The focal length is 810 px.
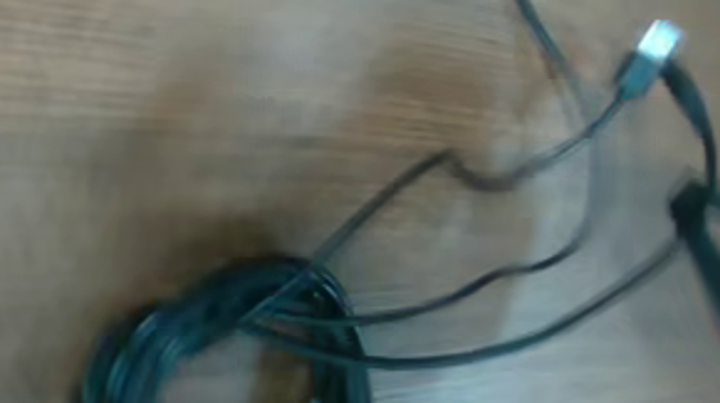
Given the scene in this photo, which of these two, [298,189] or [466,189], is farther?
[466,189]

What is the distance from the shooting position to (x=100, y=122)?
0.223m

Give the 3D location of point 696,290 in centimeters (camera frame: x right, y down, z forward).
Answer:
(18.1, 4.8, 44.1)

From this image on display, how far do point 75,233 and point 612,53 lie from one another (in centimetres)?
25.5

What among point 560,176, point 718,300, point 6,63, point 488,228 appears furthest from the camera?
point 560,176

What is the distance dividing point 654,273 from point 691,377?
7.7 cm

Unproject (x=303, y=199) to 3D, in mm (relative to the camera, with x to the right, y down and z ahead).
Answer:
(-19, -1, 270)

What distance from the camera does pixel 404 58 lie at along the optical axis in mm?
292

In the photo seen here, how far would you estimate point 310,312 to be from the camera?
0.884 ft

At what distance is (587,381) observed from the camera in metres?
0.385

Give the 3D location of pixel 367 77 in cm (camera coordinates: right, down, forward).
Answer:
(0.2, -4.3, 28.2)

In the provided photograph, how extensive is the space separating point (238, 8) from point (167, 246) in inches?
3.00

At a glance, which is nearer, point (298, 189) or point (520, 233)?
point (298, 189)

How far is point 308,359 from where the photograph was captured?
0.908 feet

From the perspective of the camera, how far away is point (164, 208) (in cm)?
23.8

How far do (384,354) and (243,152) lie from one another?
0.098 m

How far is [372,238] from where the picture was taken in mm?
291

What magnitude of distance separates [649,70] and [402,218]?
165mm

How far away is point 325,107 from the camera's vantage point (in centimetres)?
27.2

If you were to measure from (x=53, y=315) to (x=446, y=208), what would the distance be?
15.4cm

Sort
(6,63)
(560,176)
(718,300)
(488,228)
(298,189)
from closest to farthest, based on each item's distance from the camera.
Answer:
(6,63), (298,189), (718,300), (488,228), (560,176)

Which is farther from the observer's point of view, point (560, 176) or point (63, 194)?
point (560, 176)

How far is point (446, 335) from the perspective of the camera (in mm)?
321
